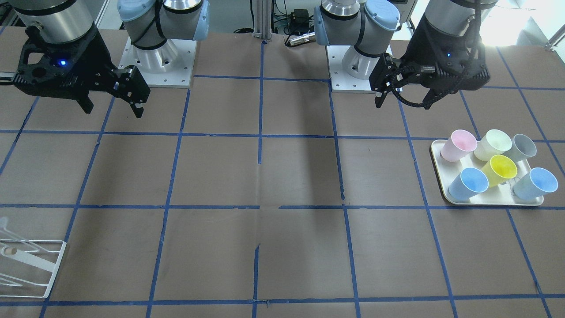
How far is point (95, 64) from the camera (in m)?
0.441
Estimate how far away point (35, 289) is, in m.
0.721
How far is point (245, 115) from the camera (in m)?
1.005
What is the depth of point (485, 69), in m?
0.394
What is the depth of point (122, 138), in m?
0.944
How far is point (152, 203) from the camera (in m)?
0.843
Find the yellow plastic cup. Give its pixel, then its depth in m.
(501, 168), 0.894 m
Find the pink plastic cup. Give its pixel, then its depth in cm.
(460, 142), 93.8 cm
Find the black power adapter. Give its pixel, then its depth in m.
(301, 15), 2.259 m
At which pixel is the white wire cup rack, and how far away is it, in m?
(11, 252), 0.599 m
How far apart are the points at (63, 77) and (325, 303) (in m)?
0.685
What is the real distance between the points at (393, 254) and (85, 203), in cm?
83.5
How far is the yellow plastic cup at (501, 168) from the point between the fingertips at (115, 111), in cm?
100.4
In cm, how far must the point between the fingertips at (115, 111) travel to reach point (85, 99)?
4.9
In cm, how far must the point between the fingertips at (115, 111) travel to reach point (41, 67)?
17.7
